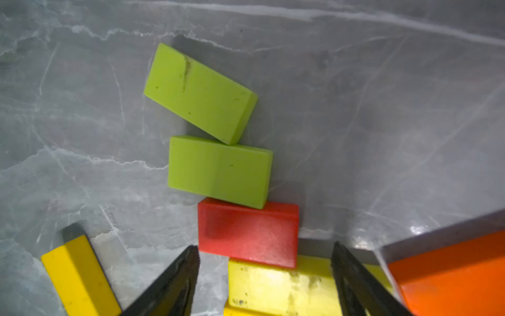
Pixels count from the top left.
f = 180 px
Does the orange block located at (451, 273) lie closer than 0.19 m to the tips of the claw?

yes

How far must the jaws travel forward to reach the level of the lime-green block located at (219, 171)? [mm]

about 25 mm

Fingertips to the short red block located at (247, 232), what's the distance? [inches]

about 0.5 in

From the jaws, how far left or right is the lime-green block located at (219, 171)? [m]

left by 0.023 m

